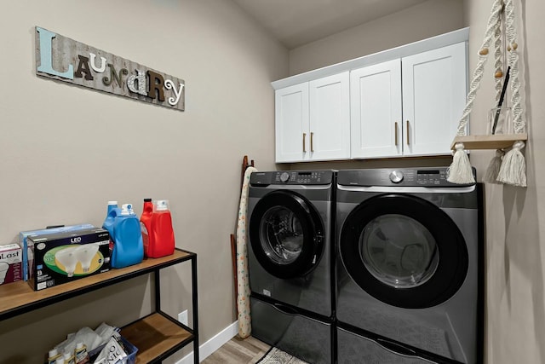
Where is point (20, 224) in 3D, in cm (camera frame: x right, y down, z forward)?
(-108, 18, 103)

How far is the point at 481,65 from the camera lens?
0.79m

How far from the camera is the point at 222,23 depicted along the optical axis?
77.8 inches

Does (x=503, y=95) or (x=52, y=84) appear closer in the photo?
(x=503, y=95)

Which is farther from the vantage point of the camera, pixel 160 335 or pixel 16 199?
pixel 160 335

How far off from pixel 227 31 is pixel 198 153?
109 cm

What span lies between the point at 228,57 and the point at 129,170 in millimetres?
1254

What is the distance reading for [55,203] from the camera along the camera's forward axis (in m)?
1.12

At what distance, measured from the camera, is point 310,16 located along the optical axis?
7.36ft

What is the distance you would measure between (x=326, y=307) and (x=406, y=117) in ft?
4.94

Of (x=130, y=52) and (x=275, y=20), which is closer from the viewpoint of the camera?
(x=130, y=52)

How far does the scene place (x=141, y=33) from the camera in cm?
144

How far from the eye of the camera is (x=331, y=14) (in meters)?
2.21

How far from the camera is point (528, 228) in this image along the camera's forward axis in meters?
0.70

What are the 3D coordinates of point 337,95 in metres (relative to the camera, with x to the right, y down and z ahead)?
(0.57, -0.77, 2.13)

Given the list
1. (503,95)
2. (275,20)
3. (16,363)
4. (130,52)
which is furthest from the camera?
(275,20)

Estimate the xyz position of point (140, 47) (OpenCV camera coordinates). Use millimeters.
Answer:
(-786, -799, 1437)

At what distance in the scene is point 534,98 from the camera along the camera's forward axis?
0.65 meters

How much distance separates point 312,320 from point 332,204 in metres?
0.83

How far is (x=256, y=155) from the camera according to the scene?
7.61 ft

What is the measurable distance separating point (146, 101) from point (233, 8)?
1.25 meters

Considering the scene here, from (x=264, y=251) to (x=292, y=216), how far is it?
1.15 ft

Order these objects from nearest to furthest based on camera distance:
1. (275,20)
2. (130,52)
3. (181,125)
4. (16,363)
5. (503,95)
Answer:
1. (503,95)
2. (16,363)
3. (130,52)
4. (181,125)
5. (275,20)
